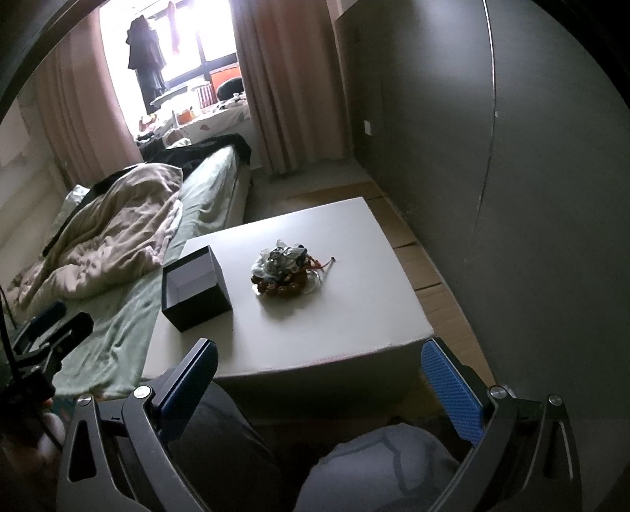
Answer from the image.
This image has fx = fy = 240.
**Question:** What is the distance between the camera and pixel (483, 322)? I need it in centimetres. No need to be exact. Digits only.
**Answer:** 62

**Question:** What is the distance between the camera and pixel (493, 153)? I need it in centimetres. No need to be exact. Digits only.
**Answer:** 42

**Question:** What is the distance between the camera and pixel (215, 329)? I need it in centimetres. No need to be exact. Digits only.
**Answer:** 34

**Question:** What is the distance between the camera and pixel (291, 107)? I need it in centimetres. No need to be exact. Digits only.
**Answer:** 141

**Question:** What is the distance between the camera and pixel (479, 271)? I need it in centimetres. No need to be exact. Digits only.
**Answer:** 62

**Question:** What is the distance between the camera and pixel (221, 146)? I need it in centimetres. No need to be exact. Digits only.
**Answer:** 120

